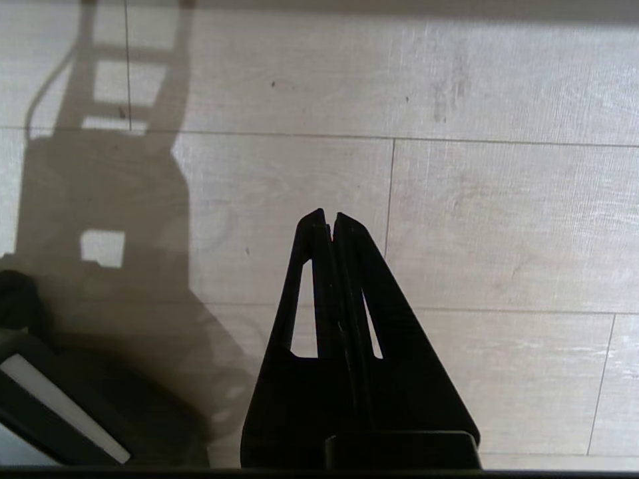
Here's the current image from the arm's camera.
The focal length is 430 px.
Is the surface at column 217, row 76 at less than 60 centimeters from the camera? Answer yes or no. yes
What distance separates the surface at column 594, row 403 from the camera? about 55.2 centimeters
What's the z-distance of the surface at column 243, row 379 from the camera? about 52.1 centimeters
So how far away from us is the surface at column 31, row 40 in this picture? about 42.8 centimeters
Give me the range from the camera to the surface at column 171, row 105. about 45.0 centimeters
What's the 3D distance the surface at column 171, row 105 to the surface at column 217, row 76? about 5.8 centimeters
